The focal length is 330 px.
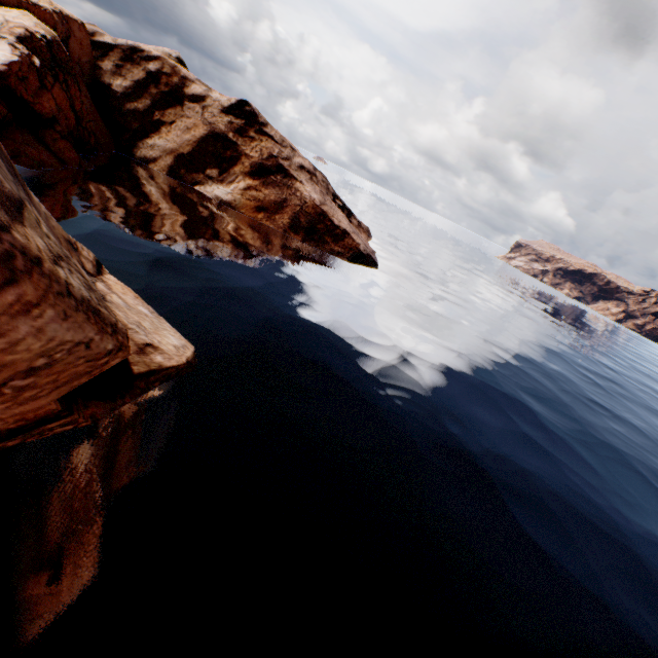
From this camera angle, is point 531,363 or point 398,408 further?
point 531,363

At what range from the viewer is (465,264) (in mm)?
77750

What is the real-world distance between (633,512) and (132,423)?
2334cm

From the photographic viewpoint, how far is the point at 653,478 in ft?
69.2

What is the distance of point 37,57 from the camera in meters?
22.4

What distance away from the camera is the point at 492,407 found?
20172 mm

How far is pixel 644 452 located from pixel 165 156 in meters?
49.3

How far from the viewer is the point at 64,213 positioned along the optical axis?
18328 mm

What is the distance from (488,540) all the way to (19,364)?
45.1 ft

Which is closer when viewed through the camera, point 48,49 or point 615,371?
point 48,49

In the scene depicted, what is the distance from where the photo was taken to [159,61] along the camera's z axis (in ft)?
110

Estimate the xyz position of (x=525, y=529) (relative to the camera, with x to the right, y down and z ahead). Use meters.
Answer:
(7.49, 7.64, 12.51)

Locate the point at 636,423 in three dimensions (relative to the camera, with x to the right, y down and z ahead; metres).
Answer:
(27.58, 8.43, 29.47)

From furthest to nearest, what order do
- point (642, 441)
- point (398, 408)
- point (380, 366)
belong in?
1. point (642, 441)
2. point (380, 366)
3. point (398, 408)

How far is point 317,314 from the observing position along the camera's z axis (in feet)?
68.8

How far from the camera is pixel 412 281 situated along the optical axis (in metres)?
40.2

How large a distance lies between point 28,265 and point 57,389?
218 centimetres

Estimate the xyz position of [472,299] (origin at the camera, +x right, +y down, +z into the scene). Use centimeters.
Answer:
(1993, -407, 4572)

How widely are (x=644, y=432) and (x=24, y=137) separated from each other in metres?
52.2

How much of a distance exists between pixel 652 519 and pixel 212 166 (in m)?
43.0

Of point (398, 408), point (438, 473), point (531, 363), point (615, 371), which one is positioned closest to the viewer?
point (438, 473)

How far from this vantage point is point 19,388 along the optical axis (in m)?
4.93
